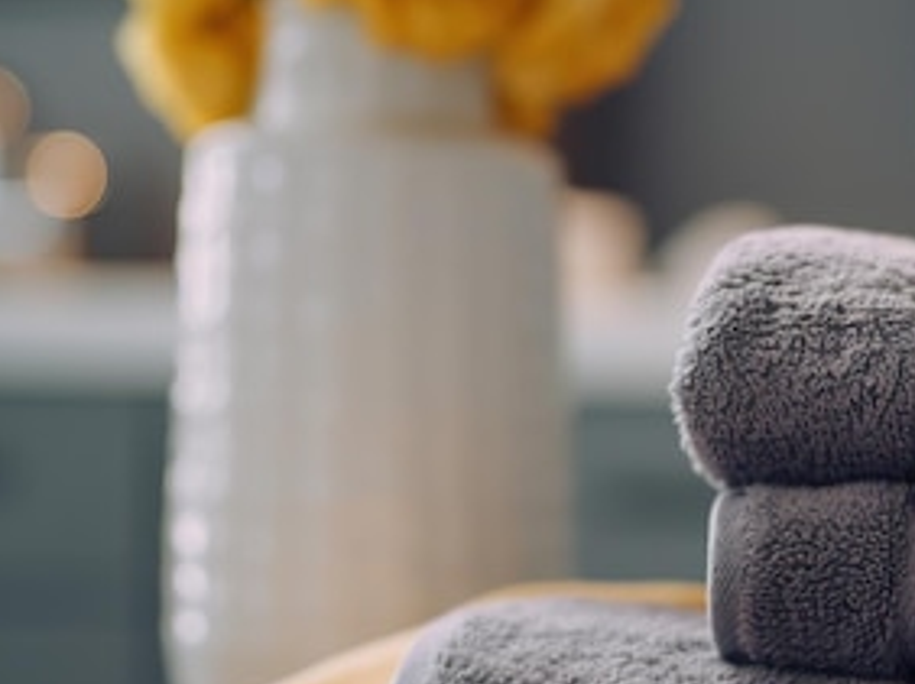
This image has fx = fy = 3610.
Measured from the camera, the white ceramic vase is 1.5 m away.
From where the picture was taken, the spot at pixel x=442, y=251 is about 1.5 m away.
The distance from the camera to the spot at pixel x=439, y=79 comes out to 1.5 m.
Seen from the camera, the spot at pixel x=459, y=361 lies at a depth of 1.5 m.
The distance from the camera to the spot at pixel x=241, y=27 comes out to 1.5 m.
